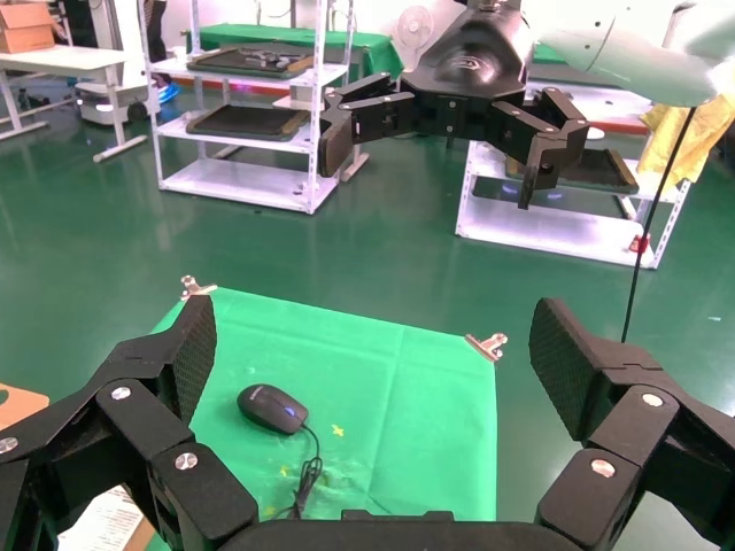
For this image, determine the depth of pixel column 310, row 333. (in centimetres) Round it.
87
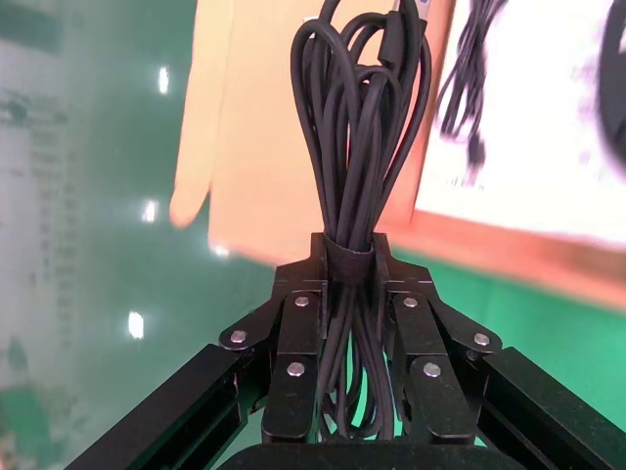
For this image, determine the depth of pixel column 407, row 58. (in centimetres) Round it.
13
